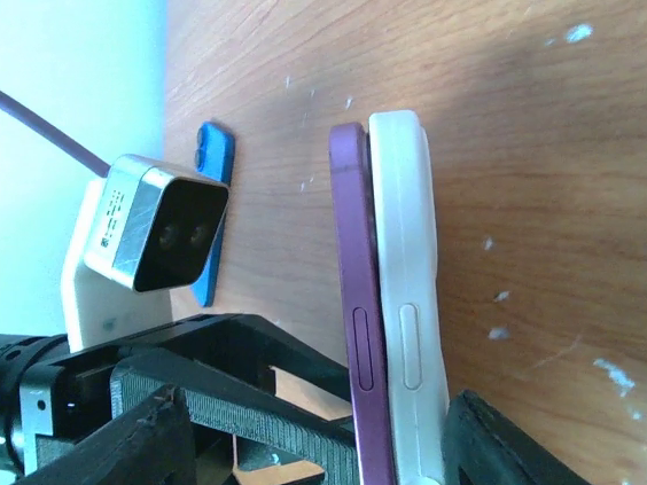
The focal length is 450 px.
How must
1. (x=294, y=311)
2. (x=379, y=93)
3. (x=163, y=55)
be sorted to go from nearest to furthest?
(x=379, y=93) < (x=294, y=311) < (x=163, y=55)

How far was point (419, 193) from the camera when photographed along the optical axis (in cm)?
9.9

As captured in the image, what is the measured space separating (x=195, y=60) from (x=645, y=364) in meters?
0.423

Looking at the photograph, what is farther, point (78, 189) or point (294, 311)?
point (78, 189)

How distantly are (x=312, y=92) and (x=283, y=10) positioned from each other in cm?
6.5

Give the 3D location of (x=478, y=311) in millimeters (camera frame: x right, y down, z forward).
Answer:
(49, 22, 142)

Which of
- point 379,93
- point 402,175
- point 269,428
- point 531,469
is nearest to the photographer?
point 531,469

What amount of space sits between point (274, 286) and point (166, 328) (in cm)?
10.0

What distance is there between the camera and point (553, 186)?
0.121m

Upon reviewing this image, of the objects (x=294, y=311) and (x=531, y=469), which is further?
(x=294, y=311)

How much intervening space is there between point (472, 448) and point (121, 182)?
12.5cm

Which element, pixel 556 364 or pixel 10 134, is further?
pixel 10 134

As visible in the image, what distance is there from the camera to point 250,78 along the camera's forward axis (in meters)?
0.303

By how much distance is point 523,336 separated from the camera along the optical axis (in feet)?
0.419

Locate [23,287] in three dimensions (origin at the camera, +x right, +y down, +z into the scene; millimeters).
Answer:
(-381, 57, 554)

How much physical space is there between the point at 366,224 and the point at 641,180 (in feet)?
0.209

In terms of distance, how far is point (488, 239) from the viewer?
139 mm

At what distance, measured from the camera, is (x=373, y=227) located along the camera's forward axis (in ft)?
0.332

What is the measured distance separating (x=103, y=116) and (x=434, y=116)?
54.4 cm

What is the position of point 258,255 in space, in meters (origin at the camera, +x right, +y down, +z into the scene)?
(-0.042, 0.008, 0.292)

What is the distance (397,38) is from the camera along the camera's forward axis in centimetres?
17.5

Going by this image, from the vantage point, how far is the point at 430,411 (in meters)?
0.093

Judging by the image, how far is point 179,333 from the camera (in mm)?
167
